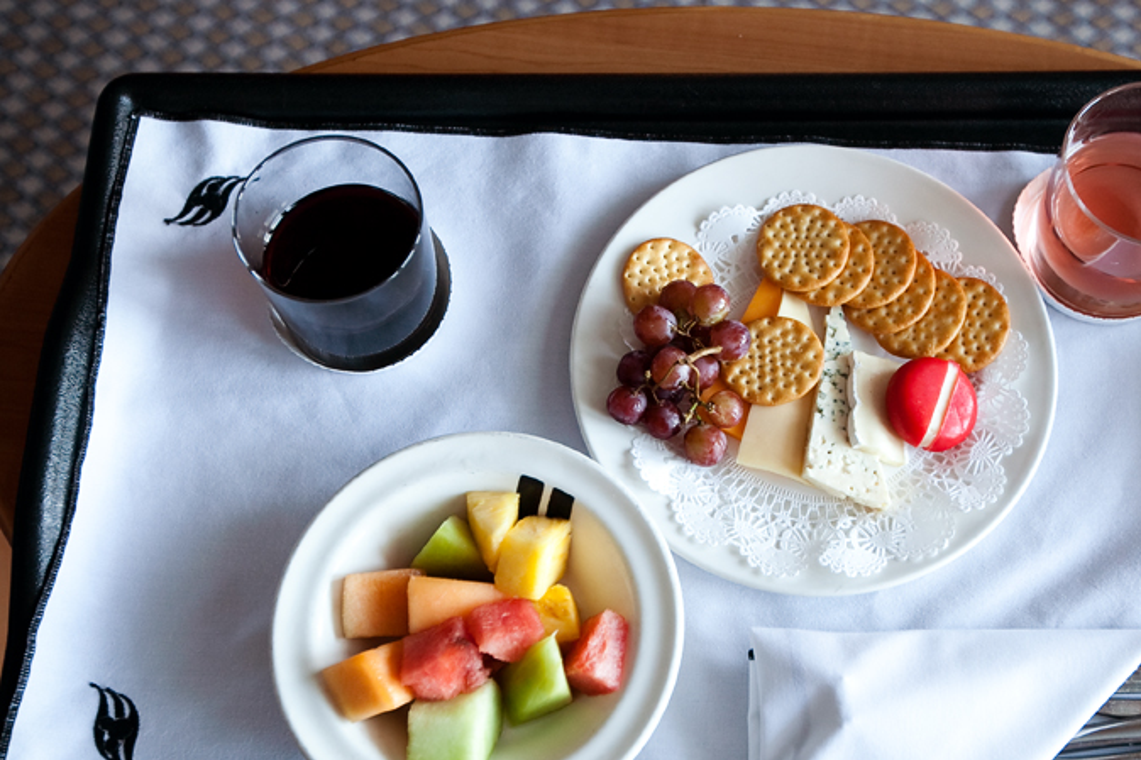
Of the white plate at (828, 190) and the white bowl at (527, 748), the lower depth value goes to the white bowl.
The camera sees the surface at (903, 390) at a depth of 643 mm.
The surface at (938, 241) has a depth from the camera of 681 mm.
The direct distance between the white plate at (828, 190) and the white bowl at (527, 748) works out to 323 mm.
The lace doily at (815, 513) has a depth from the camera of 647 mm.
